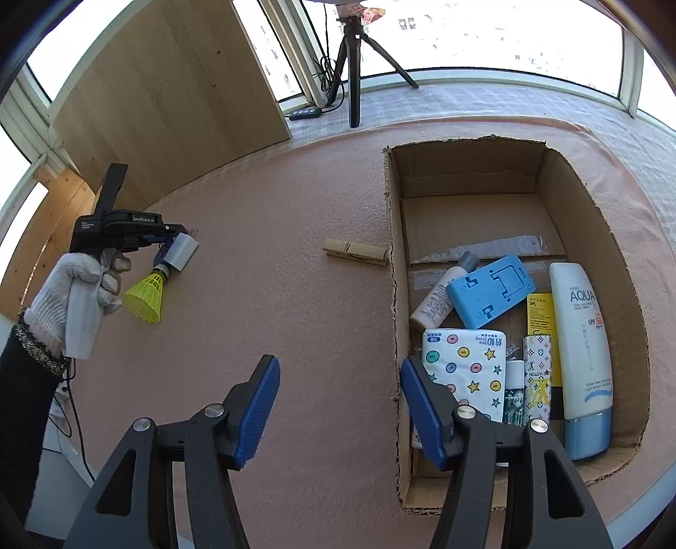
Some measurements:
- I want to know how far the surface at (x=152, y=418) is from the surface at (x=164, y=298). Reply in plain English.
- The straight-line distance between the surface at (x=152, y=418) and the surface at (x=164, y=298) is 160 millimetres.
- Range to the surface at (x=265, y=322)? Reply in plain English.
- From where the picture was taken, the surface at (x=265, y=322) is about 231 millimetres away.
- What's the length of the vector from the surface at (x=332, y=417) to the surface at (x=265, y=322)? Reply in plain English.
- The straight-line distance between the surface at (x=332, y=417) and the surface at (x=265, y=322) is 104 millimetres.
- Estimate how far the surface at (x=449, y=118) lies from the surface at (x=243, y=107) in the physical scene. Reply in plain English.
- The Euclidean distance from the surface at (x=243, y=107) to the surface at (x=449, y=118) measures 324 millimetres.
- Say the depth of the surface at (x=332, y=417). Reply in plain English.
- Looking through the camera, the surface at (x=332, y=417) is about 178 millimetres away.
